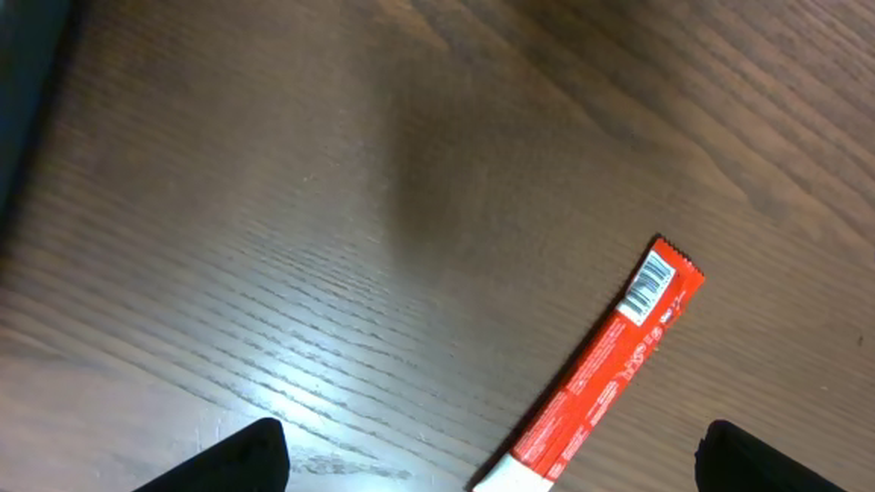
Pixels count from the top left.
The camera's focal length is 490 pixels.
If you push the barcode toward the centre of the photo, on which side of it are you, left or right?
=> right
Would the barcode sit on the right once the photo is rotated through 180 degrees?
=> no
